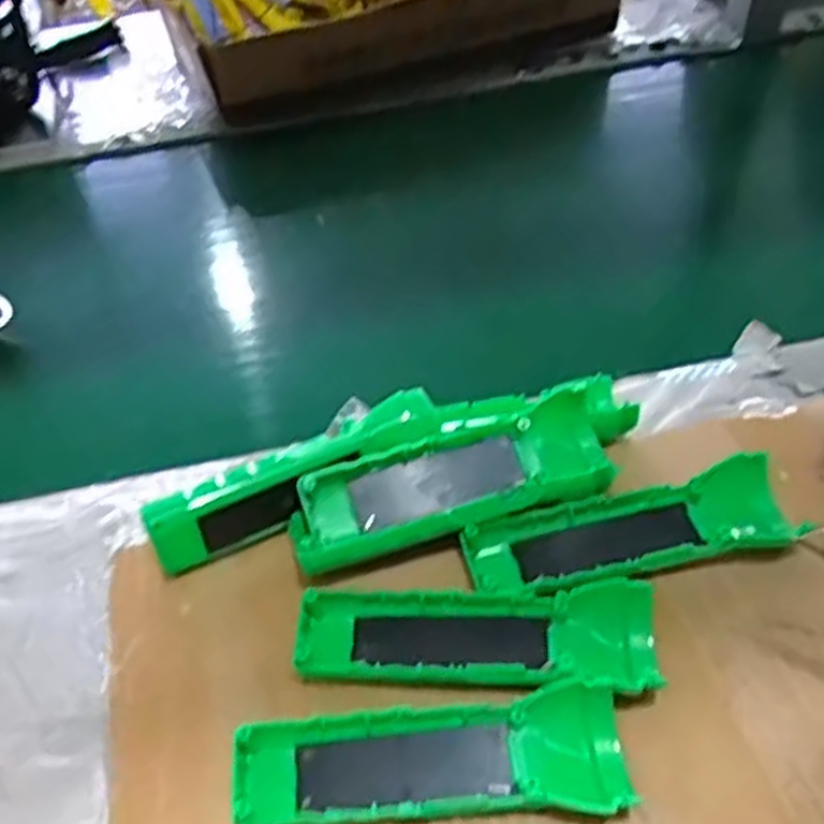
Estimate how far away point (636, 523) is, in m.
0.413
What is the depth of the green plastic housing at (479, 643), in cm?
39.4
